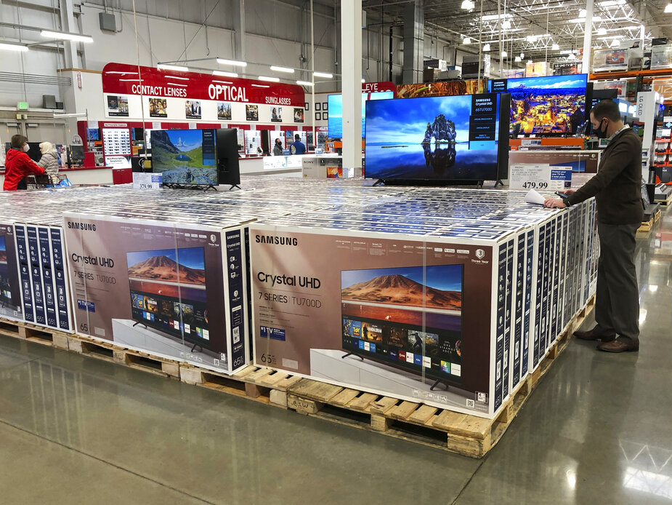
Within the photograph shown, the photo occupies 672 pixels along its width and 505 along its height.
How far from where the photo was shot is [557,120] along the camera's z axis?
24.8 ft

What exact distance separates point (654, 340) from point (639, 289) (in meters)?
1.78

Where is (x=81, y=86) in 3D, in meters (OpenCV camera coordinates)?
(-7.46, -4.87, 16.37)

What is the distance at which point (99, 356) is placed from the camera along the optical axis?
4461 mm

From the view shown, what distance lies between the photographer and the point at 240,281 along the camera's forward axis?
371 cm

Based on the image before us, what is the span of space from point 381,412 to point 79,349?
271cm

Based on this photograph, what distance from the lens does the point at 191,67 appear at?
18306mm

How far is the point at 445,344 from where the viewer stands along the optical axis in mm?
3089

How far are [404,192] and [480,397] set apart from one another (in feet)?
9.72

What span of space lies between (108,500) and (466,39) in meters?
33.7

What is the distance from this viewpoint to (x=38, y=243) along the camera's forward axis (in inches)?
182

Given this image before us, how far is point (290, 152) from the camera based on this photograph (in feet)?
68.3

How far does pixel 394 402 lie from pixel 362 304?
604mm

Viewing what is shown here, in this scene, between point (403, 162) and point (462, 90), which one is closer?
point (403, 162)

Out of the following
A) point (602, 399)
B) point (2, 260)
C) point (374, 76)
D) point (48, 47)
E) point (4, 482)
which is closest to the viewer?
point (4, 482)

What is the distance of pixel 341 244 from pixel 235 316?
0.91 m

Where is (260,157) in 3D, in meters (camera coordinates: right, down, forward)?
(-2.43, -3.05, 17.93)

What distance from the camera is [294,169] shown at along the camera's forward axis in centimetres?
1867

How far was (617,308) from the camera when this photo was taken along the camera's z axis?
4.42 metres

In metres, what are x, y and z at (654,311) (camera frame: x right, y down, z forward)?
(3.17, 0.58, 5.54)

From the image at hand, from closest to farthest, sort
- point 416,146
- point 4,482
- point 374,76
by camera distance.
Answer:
point 4,482 < point 416,146 < point 374,76

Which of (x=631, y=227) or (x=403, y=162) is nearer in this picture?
(x=631, y=227)
